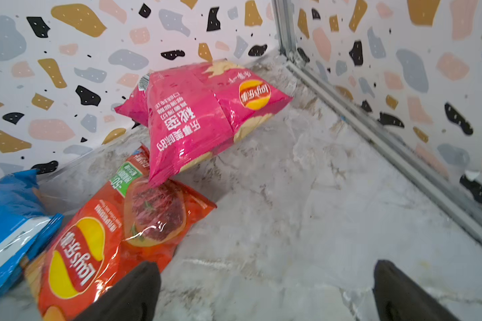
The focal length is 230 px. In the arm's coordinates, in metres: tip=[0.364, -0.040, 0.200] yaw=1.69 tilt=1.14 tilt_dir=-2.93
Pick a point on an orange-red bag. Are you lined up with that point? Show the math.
Orange-red bag: at (131, 225)
Going straight down, the gripper lands at: (304, 310)
Gap right in the image: about -0.184 m
Gap up in the image: about 0.071 m
Image right, in the arm's axes = (cos(yaw), sin(yaw)) = (cos(1.69), sin(1.69)) = (-0.119, 0.993)
Image up, in the arm's axes = (-sin(yaw), cos(yaw)) = (-0.993, -0.119)
Move = gap right * image right + gap up * image up = -0.184 * (-0.119, 0.993) + 0.071 * (-0.993, -0.119) = (-0.049, -0.191) m
Target = tip + move = (0.364, -0.040) + (-0.049, -0.191) = (0.315, -0.231) m
Length of the move = sqrt((-0.049)^2 + (-0.191)^2) = 0.197 m
Lined up (within 0.02 m)? 0.197 >= 0.02, so no
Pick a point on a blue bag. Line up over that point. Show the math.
Blue bag: at (1, 229)
Going straight down, the gripper lands at: (304, 310)
Gap right in the image: about -0.369 m
Gap up in the image: about 0.076 m
Image right, in the arm's axes = (cos(yaw), sin(yaw)) = (cos(1.69), sin(1.69)) = (-0.119, 0.993)
Image up, in the arm's axes = (-sin(yaw), cos(yaw)) = (-0.993, -0.119)
Move = gap right * image right + gap up * image up = -0.369 * (-0.119, 0.993) + 0.076 * (-0.993, -0.119) = (-0.032, -0.375) m
Target = tip + move = (0.364, -0.040) + (-0.032, -0.375) = (0.332, -0.415) m
Length of the move = sqrt((-0.032)^2 + (-0.375)^2) = 0.376 m
Lined up before the move (within 0.02 m)? 0.376 >= 0.02, so no
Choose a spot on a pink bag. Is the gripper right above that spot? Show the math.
Pink bag: at (205, 103)
Going straight down, the gripper lands at: (304, 310)
Gap right in the image: about -0.089 m
Gap up in the image: about 0.182 m
Image right, in the arm's axes = (cos(yaw), sin(yaw)) = (cos(1.69), sin(1.69)) = (-0.119, 0.993)
Image up, in the arm's axes = (-sin(yaw), cos(yaw)) = (-0.993, -0.119)
Move = gap right * image right + gap up * image up = -0.089 * (-0.119, 0.993) + 0.182 * (-0.993, -0.119) = (-0.170, -0.110) m
Target = tip + move = (0.364, -0.040) + (-0.170, -0.110) = (0.194, -0.150) m
Length of the move = sqrt((-0.170)^2 + (-0.110)^2) = 0.202 m
Lined up (within 0.02 m)? 0.202 >= 0.02, so no
